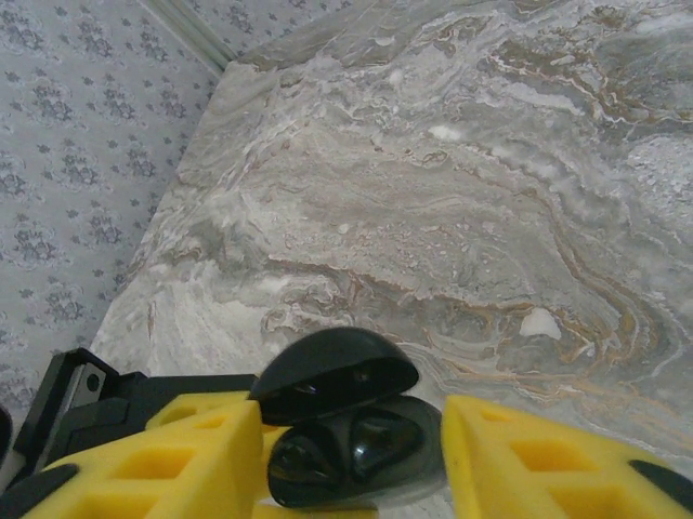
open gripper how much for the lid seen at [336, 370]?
0.7 in
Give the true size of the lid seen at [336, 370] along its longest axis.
1.4 in
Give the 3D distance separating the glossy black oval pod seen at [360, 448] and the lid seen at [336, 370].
0.7 in
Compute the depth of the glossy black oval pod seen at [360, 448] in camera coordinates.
3.6 in
